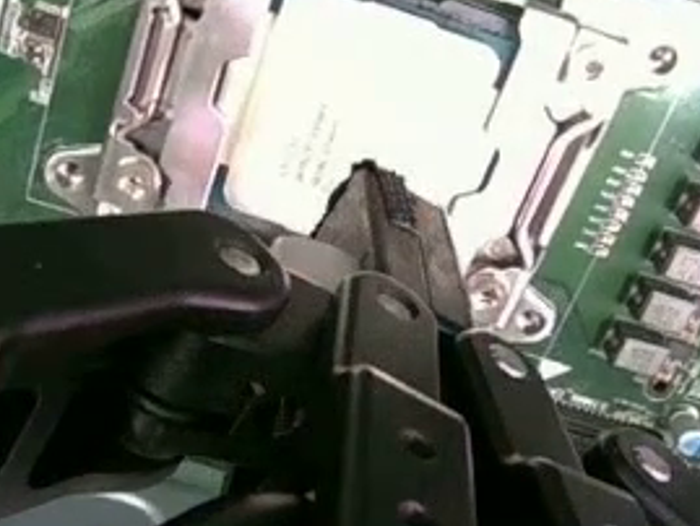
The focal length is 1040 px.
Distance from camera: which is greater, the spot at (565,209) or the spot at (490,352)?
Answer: spot at (565,209)
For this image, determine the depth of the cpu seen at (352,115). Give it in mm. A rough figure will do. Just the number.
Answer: 181
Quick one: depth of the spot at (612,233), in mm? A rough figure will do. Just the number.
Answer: 200
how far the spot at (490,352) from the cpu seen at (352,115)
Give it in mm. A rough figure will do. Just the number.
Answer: 65
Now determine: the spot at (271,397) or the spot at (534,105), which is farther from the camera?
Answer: spot at (534,105)
